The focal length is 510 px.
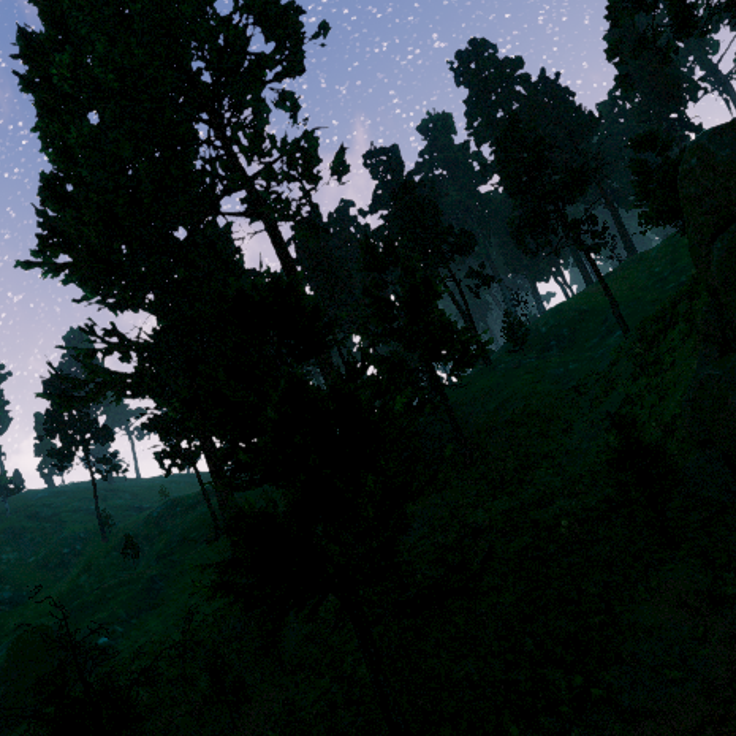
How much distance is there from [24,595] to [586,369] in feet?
222

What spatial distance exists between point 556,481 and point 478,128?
69996mm

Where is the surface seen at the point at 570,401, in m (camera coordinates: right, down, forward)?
(13.31, 2.34, 33.61)

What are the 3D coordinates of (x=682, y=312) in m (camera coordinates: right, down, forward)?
(13.07, -2.18, 21.70)

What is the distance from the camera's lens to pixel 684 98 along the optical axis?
75.5 m

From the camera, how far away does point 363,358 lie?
12.0m

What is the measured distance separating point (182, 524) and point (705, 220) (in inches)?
2498

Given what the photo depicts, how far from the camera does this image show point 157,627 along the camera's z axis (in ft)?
112

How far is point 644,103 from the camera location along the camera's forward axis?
76.1 meters

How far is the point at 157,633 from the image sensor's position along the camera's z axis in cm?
3275

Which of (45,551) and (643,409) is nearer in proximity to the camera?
(643,409)

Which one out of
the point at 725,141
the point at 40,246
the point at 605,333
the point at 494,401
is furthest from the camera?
the point at 605,333

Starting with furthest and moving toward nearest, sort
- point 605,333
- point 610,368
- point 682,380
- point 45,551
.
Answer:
point 45,551
point 605,333
point 610,368
point 682,380

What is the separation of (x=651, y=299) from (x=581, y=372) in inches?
941

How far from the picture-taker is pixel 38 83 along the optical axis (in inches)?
2082

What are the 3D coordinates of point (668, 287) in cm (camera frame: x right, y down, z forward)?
(3256, -843, 5681)

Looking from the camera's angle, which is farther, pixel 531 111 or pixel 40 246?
pixel 531 111

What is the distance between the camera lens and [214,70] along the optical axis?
40432 mm

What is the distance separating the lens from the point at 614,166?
80.7 metres

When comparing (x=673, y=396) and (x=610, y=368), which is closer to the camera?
(x=673, y=396)

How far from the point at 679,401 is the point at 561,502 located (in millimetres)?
5650

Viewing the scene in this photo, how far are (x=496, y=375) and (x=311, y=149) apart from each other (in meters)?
25.0

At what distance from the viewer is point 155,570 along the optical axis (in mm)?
45952
